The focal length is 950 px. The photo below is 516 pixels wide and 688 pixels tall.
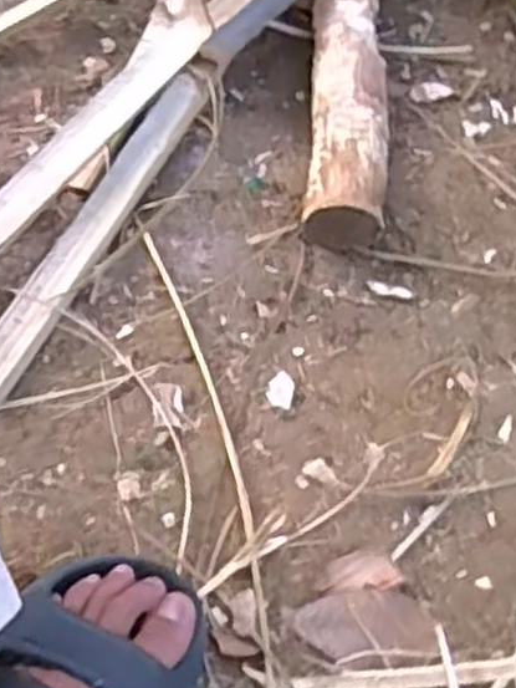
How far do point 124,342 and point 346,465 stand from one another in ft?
0.593

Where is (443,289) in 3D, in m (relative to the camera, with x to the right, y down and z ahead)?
(0.143, -0.042, 0.741)

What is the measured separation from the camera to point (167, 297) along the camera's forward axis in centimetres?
71.5

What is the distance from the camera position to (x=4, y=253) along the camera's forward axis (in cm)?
70.1

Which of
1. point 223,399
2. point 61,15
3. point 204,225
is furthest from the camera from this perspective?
point 61,15

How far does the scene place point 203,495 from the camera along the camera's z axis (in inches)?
25.21

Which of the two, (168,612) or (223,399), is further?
(223,399)

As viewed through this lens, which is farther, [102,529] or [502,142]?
[502,142]

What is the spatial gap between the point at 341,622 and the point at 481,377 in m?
0.211

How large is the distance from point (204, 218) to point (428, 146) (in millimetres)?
211

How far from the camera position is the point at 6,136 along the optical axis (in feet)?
2.515

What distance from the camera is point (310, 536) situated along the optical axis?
0.633 meters

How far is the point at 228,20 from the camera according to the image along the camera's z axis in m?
0.790

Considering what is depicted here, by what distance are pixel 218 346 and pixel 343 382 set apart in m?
0.095

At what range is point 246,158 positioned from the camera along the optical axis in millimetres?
786

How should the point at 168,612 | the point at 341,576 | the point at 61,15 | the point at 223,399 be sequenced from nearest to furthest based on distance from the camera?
the point at 168,612
the point at 341,576
the point at 223,399
the point at 61,15

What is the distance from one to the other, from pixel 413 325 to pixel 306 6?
0.343 m

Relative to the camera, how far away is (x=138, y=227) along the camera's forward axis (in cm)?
73.0

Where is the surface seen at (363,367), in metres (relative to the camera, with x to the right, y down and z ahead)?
(0.078, 0.017, 0.708)

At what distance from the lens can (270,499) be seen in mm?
645

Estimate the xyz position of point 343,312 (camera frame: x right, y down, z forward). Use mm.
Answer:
(65, -24, 729)

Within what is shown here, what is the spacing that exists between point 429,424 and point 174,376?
184 mm

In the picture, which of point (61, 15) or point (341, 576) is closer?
point (341, 576)
